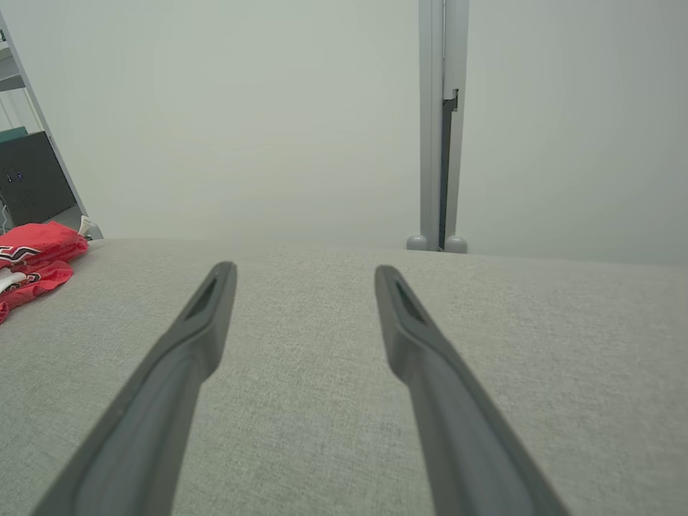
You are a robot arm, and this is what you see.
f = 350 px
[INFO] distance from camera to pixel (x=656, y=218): 55.5 cm
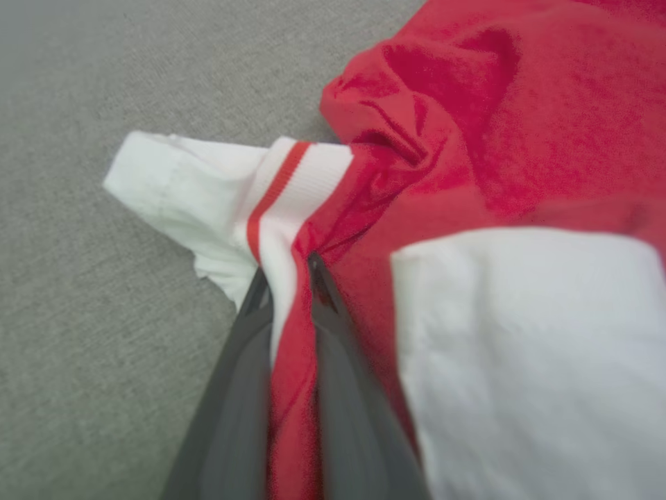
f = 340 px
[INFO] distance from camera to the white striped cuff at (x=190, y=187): 8.4 cm
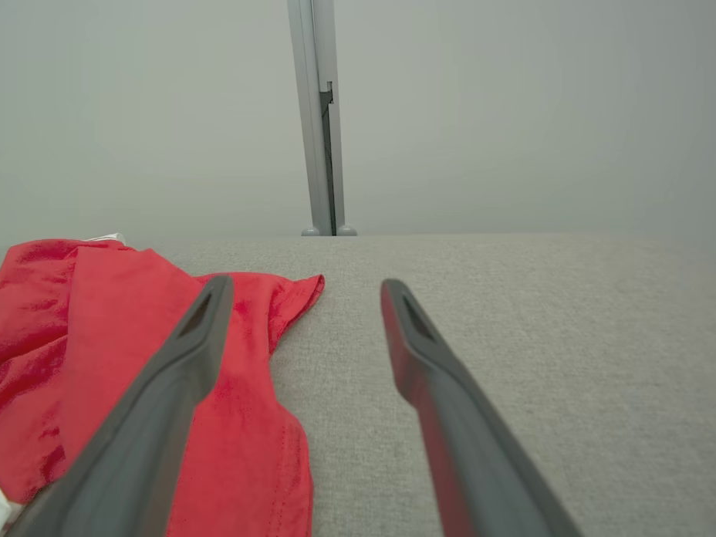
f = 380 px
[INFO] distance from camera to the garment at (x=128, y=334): 22.4 cm
